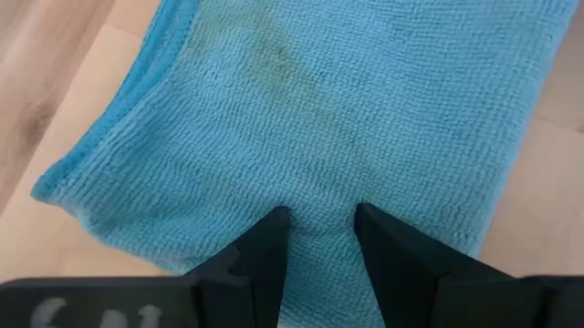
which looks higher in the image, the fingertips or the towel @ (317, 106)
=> The towel @ (317, 106)
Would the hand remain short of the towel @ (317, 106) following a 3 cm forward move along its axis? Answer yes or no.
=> No
